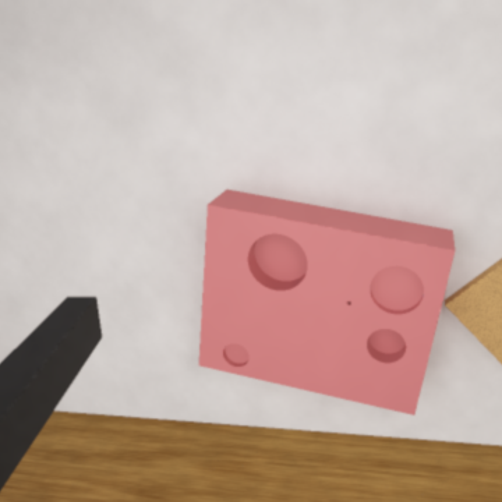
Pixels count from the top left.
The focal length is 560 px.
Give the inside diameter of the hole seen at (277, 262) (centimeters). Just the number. 5
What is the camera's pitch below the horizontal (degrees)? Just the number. 62
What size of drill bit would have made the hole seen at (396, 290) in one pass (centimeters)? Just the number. 4
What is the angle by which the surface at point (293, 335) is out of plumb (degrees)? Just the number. 90
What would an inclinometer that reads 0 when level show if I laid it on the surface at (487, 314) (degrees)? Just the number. 0
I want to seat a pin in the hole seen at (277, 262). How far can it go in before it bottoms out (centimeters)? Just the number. 2
